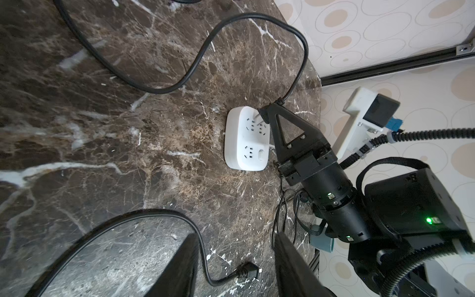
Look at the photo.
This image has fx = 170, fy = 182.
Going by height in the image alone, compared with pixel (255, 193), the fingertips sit lower.
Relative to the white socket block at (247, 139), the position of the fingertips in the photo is lower.
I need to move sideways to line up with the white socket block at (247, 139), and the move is 0.02 m to the right.
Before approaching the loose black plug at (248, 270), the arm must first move 0.02 m to the right and 0.23 m down.
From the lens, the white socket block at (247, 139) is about 0.26 m away.
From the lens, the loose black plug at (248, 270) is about 0.30 m away.
